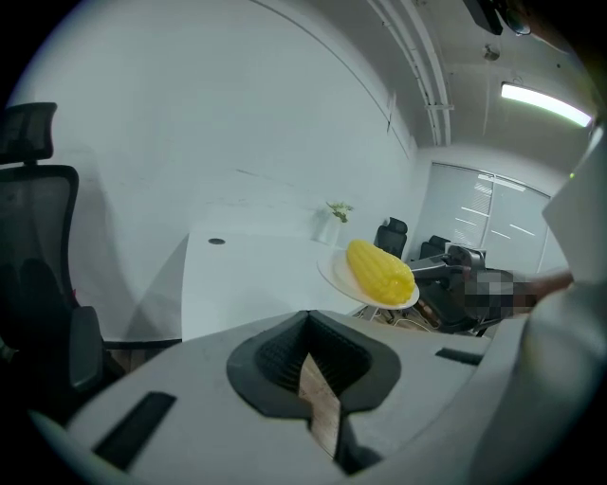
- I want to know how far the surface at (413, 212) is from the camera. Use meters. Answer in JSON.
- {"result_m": 2.258}
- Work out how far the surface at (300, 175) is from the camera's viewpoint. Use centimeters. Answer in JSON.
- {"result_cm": 80.8}
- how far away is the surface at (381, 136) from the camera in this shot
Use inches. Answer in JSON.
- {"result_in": 47.1}
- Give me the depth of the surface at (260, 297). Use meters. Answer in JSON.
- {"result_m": 0.313}
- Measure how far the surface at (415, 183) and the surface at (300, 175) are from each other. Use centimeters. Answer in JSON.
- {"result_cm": 261.2}
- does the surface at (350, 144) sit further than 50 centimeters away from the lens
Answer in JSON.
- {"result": true}
